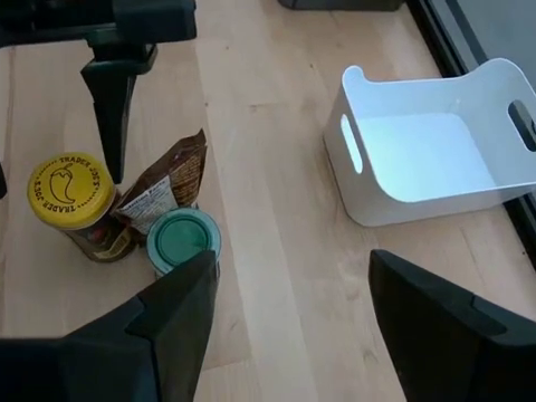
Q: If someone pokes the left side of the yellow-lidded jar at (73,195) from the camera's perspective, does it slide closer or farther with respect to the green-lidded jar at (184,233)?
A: Closer.
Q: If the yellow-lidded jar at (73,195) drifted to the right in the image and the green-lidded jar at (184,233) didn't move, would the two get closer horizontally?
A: Yes.
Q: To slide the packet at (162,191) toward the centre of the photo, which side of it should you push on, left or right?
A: Left.
